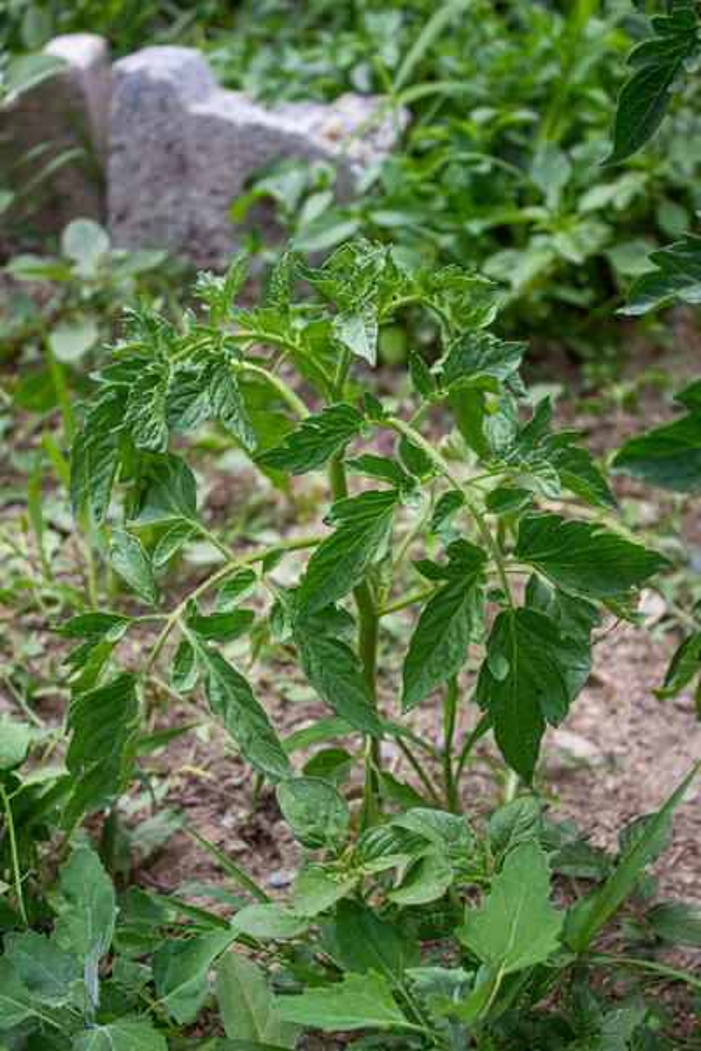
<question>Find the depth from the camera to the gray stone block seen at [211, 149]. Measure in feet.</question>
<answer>6.5</answer>
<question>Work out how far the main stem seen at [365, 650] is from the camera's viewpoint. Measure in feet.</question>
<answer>4.0</answer>
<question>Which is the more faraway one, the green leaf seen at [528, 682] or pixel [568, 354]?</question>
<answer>pixel [568, 354]</answer>
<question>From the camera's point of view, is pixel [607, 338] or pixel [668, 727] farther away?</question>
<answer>pixel [607, 338]</answer>
